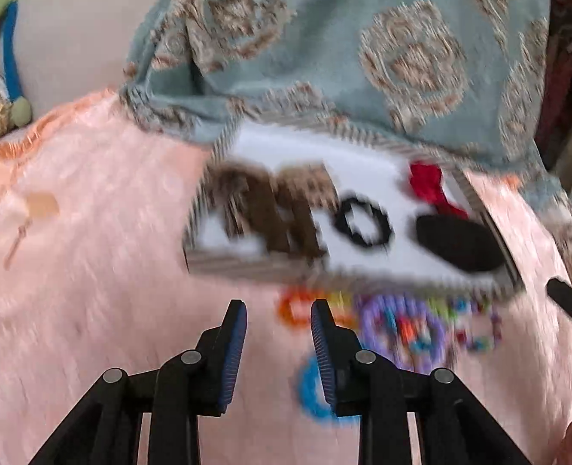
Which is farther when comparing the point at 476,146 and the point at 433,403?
the point at 476,146

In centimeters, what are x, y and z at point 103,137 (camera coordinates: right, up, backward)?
(-24.9, 13.3, -28.2)

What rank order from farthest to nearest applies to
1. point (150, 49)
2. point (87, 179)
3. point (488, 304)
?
point (150, 49) > point (87, 179) > point (488, 304)

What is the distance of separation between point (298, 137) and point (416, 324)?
261mm

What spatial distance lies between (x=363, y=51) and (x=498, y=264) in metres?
0.351

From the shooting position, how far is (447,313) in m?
0.187

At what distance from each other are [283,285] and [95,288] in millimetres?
129

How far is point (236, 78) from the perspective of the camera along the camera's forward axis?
344mm

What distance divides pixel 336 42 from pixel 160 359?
442 millimetres

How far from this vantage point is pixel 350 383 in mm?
66

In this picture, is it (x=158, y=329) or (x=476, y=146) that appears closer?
(x=158, y=329)

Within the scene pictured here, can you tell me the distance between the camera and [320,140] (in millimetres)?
331

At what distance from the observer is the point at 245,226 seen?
20.0 centimetres

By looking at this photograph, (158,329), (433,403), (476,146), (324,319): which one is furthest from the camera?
(476,146)

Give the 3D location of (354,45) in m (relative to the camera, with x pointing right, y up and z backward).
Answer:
(0.107, 0.290, -0.326)

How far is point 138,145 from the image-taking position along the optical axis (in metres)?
0.286

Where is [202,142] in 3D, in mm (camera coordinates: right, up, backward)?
(-101, 110, -298)

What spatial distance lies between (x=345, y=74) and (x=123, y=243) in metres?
0.372

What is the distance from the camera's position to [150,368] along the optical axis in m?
0.122

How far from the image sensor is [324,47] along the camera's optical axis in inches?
12.95

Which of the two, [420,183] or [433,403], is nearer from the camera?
[433,403]

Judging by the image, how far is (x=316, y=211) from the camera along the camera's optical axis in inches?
9.68

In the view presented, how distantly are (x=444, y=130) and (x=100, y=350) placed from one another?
1.756ft
